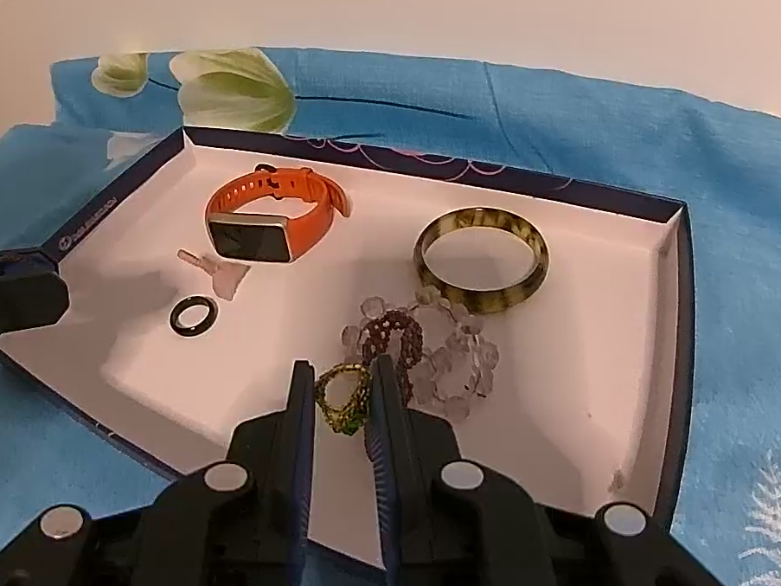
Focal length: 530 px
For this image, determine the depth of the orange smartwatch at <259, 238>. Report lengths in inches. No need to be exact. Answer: Maybe 10 in.
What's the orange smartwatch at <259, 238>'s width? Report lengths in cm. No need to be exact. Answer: Looks like 7 cm.
